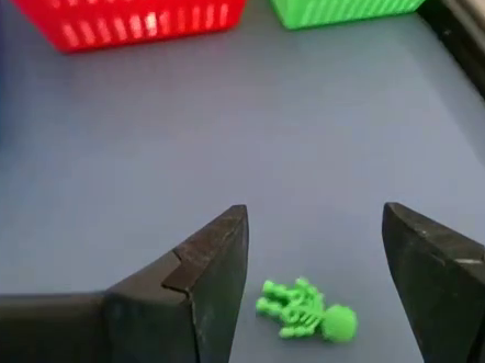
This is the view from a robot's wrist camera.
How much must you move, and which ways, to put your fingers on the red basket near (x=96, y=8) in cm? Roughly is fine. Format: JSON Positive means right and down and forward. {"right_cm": -9, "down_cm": -7, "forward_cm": 7}
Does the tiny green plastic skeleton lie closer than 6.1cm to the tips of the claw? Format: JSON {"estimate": true}
